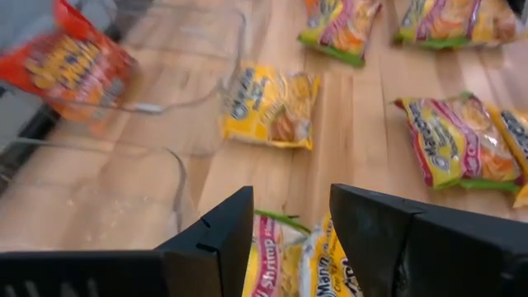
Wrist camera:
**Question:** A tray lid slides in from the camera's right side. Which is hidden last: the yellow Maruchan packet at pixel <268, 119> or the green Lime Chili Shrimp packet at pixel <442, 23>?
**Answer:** the yellow Maruchan packet

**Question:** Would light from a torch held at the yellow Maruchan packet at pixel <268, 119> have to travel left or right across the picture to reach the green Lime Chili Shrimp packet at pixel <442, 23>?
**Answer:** right

